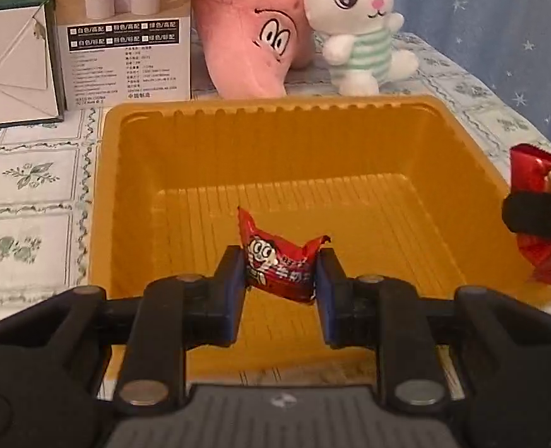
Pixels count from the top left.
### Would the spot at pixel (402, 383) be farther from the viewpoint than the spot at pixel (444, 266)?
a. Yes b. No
b

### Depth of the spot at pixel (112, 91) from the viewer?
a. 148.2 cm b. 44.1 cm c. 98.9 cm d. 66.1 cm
b

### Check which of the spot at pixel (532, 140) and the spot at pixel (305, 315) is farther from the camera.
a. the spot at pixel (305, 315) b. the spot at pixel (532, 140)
b

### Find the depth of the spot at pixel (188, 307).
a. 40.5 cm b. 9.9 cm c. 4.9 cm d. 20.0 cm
b

